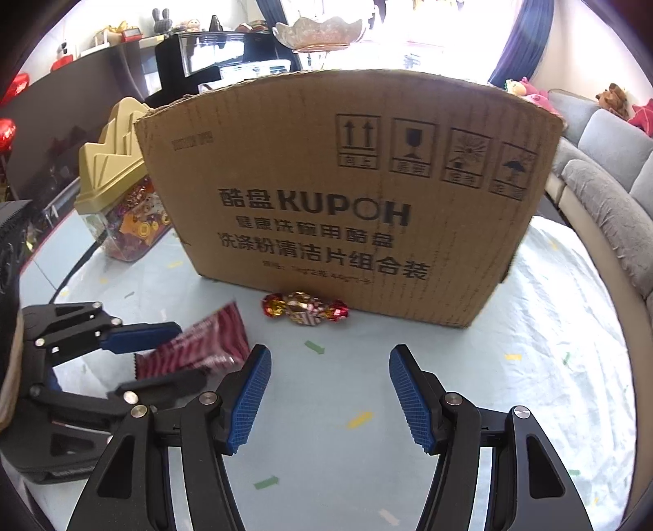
**Question:** Along the viewing direction, how far away is point [305, 210], in inches? Leave out the unit.
**Answer:** 4.7

**Question:** Along the viewing direction, how far away is point [169, 111], in inches? Leave out the unit.
**Answer:** 3.5

**Question:** Along the viewing direction, how far away is point [291, 116], in inches? Leave out the unit.
**Answer:** 3.3

**Question:** Along the viewing direction, how far away is point [328, 117], in inches? Leave out the unit.
**Answer:** 3.2

**Question:** Along the viewing direction, how far away is point [310, 348], in inches? Leave out the unit.
**Answer:** 6.3

**Question:** Along the viewing direction, how far away is point [504, 294], in inches? Leave out the unit.
**Answer:** 6.9

**Question:** Tell me the distance from the camera to point [405, 175]. Give it in inches. Leave out the unit.
**Answer:** 3.6

**Question:** What's the 3D distance point [504, 294] to point [169, 111], in inches? Leave out the unit.
**Answer:** 10.5

